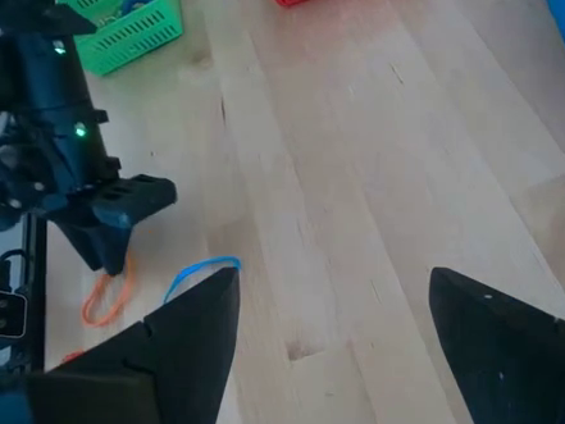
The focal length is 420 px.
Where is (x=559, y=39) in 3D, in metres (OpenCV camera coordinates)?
(0.217, -0.136, 0.314)

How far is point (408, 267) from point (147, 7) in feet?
1.26

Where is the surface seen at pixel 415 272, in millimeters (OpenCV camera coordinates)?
(95, 43, 291)

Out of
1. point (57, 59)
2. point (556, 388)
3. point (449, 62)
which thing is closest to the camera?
point (556, 388)

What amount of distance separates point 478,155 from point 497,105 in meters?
0.05

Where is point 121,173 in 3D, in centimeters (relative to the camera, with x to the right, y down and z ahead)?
(-17.0, -4.1, 44.8)

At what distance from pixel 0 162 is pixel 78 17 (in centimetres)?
12.5

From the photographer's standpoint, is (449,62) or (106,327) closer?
(449,62)

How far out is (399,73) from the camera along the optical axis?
1.181 ft

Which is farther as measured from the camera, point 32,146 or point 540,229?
point 32,146

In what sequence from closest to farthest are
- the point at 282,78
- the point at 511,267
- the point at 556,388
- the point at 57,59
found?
the point at 556,388 → the point at 511,267 → the point at 57,59 → the point at 282,78

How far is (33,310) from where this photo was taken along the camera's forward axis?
41.2 cm

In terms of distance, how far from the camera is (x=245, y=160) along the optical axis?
389 millimetres

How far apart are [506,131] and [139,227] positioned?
33.3 cm

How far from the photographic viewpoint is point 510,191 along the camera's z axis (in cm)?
28.6

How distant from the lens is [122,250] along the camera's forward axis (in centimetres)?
37.7

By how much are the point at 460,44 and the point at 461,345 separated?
1.087 feet

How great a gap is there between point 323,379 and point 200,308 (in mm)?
235

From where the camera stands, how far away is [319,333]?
301mm

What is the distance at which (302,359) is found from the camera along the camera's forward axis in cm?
29.9

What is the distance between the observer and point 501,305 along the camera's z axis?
0.08 m

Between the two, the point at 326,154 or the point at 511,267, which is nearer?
the point at 511,267

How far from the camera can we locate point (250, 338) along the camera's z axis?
0.32 meters
